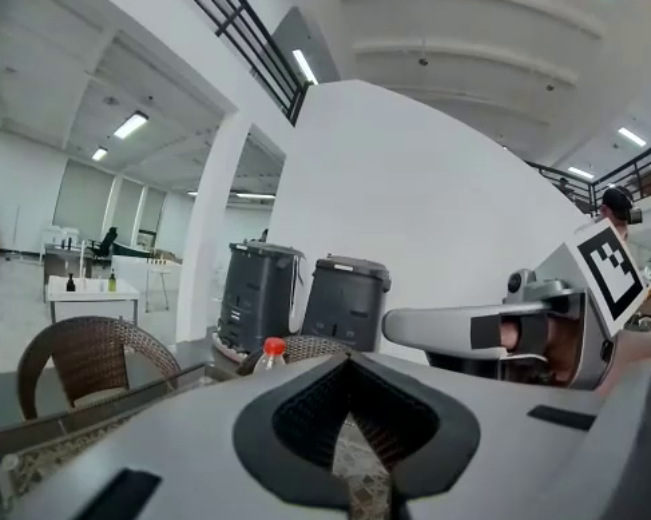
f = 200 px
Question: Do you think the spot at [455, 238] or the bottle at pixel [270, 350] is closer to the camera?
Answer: Depth-wise, of the spot at [455, 238] and the bottle at pixel [270, 350], the nearer is the bottle at pixel [270, 350].

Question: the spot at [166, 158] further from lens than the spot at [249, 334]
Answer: yes

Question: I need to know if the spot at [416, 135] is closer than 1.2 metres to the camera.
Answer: no

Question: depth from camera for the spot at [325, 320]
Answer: Relative to the camera, the spot at [325, 320] sits at a depth of 1.36 metres.

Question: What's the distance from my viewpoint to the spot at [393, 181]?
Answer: Seen from the camera, the spot at [393, 181] lies at a depth of 2.02 metres.

